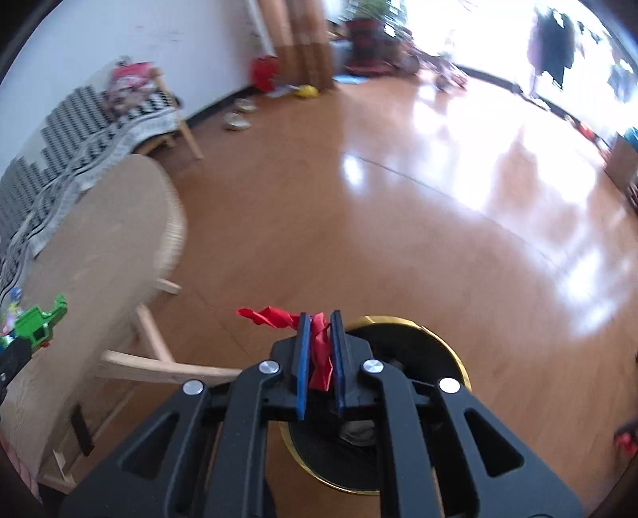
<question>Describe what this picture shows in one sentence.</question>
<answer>A black gripper holds a crumpled red item above a black, gold-rimmed bin on a shiny brown floor, with a wooden table and a covered seat to the left.</answer>
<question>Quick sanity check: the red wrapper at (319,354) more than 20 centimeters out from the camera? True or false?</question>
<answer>False.</answer>
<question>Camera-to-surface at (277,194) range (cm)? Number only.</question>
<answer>87.9</answer>
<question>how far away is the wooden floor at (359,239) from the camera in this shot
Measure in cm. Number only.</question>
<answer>70.7</answer>
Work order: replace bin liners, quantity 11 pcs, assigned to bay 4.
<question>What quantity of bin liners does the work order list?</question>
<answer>11 pcs</answer>
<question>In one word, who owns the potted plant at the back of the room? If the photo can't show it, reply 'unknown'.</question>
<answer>Unknown</answer>
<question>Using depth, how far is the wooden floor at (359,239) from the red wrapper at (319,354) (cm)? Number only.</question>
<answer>61.7</answer>
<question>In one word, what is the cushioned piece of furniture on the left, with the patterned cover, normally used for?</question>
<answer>Sitting</answer>
